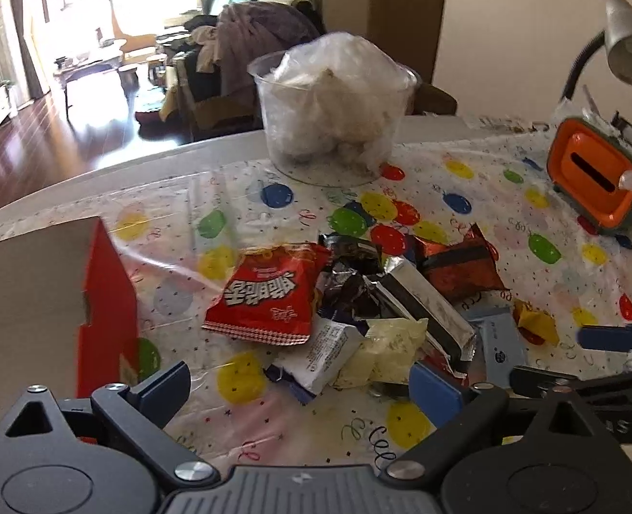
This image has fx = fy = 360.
distance from camera to the spot at (195, 158)? In cm, please. Return JSON.
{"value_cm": 53.5}
distance from camera to the spot at (435, 49)? In cm, please. Return JSON.
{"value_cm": 222.9}
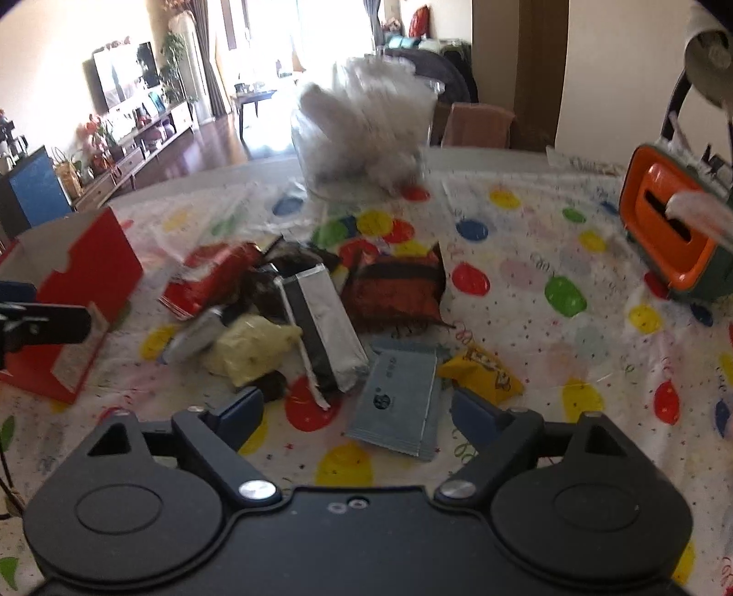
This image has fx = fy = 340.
distance from camera to the spot at (327, 376)? In cm, please. Return JSON.
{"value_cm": 24.5}
distance from camera to the spot at (99, 408)? In cm, please. Return JSON.
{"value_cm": 24.9}
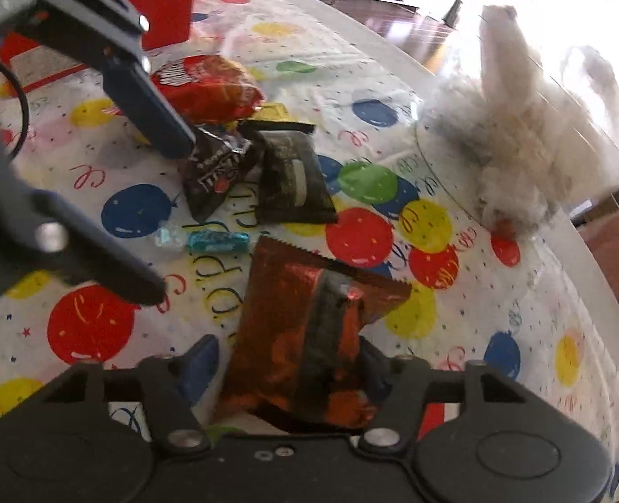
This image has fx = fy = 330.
distance from camera to the spot at (353, 143)? In cm, please. Return JSON.
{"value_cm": 27.1}
distance from camera to the spot at (290, 366)? In cm, please. Return JSON.
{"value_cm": 11.8}
